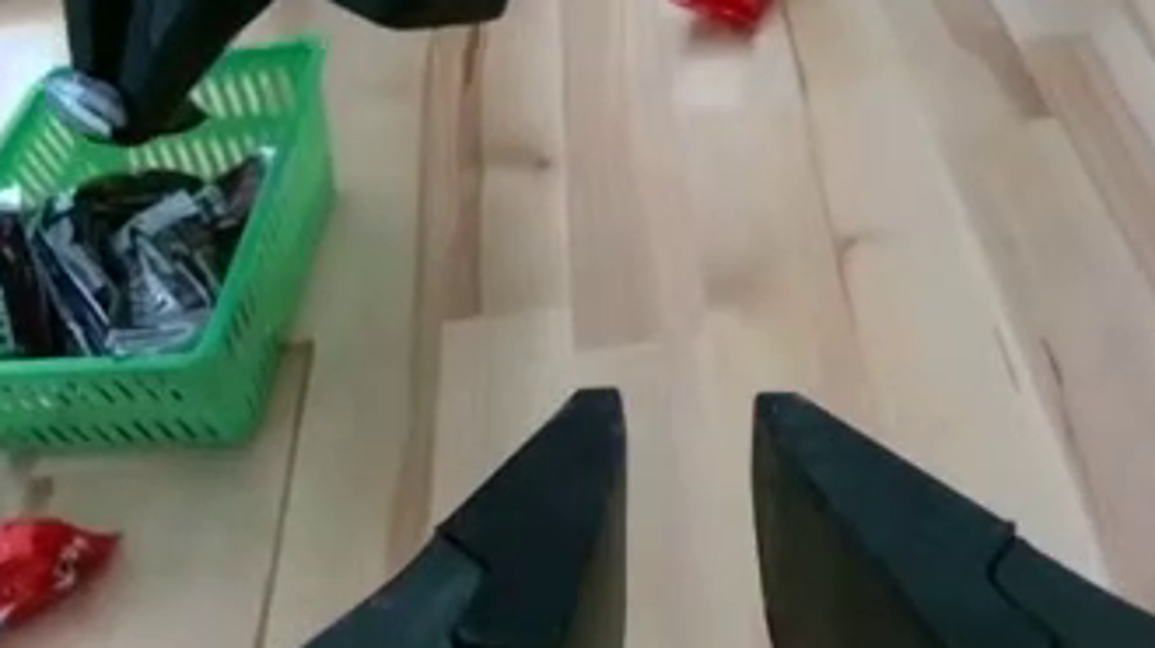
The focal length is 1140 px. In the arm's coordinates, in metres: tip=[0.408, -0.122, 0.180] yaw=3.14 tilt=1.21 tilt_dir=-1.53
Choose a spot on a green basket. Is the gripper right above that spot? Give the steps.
Green basket: pixel (162, 401)
Going straight down, the gripper lands: below the picture
Gap right in the picture ≈ -0.152 m
Gap up in the picture ≈ 0.147 m
Picture right, in the arm's axes = (cos(yaw), sin(yaw)) = (cos(3.14), sin(3.14)) = (-1.000, 0.002)
Picture up, in the arm's axes = (-sin(yaw), cos(yaw)) = (-0.002, -1.000)
Move = gap right × picture right + gap up × picture up = -0.152 × (-1.000, 0.002) + 0.147 × (-0.002, -1.000) = (0.152, -0.147) m
Goal = tip + move = (0.408, -0.122) + (0.152, -0.147) = (0.560, -0.269) m
Distance to move = √(0.152² + (-0.147)²) = 0.211 m
Lined up (within 0.02 m)? 0.211 ≥ 0.02, so no
